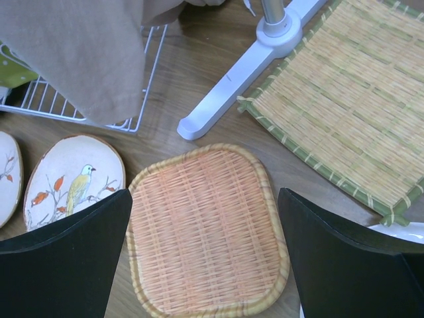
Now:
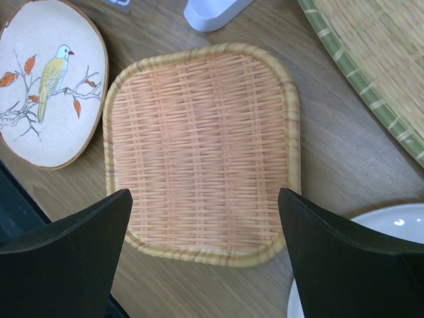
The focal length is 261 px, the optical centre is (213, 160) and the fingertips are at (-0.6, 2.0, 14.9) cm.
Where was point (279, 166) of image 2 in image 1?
[265, 222]
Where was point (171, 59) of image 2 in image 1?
[172, 161]
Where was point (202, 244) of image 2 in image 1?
[219, 302]
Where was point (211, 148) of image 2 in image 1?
[211, 220]
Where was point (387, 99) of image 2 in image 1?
[323, 161]
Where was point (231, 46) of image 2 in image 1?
[213, 146]
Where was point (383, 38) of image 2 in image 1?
[308, 125]
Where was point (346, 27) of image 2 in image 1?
[284, 123]
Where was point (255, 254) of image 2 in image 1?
[263, 298]
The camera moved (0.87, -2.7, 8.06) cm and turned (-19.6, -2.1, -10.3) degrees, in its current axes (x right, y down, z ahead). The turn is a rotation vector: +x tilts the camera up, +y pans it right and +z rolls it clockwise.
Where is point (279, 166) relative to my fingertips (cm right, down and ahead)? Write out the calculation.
Match in image 1: (265, 222)
Lens distortion: small
Corrected for the turn = (265, 222) rotated by (19.6, 2.1, 10.3) degrees = (270, 141)
Parallax in y = 141 − 166 = -25 px
Pixels from centre = 141 − 160 = -19 px
Depth = (focal length × move down − pixels from centre × move ahead) / parallax = (261 × (-2.7) − (-19) × 8.06) / (-25) = (-704.7 − (-153.14)) / (-25) = -551.56 / (-25) = 22.1 cm
Right of the camera = (x − centre x) × depth / focal length = (279 − 213) × 22.1 / 261 = 5.6 cm
Down from the camera = (y − centre y) × depth / focal length = (166 − 160) × 22.1 / 261 = 0.5 cm
Offset = (right, down, depth) − fingertips = (5.6, 0.5, 22.1) − (-0.6, 2.0, 14.9) = (6.2, -1.5, 7.2) cm
Would closing now pinch that exact spot? no
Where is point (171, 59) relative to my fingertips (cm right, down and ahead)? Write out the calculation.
Match in image 1: (172, 161)
Lens distortion: small
Corrected for the turn = (172, 161) rotated by (19.6, 2.1, 10.3) degrees = (188, 62)
Parallax in x = 188 − 171 = 17 px
Pixels from centre = 188 − 213 = -25 px
Depth = (focal length × move right − pixels from centre × move ahead) / parallax = (261 × 0.87 − (-25) × 8.06) / 17 = (227.07 − (-201.5)) / 17 = 428.57 / 17 = 25.2 cm
Right of the camera = (x − centre x) × depth / focal length = (171 − 213) × 25.2 / 261 = -4.1 cm
Down from the camera = (y − centre y) × depth / focal length = (59 − 160) × 25.2 / 261 = -9.8 cm
Offset = (right, down, depth) − fingertips = (-4.1, -9.8, 25.2) − (-0.6, 2.0, 14.9) = (-3.5, -11.8, 10.3) cm
Would closing now pinch that exact spot? no
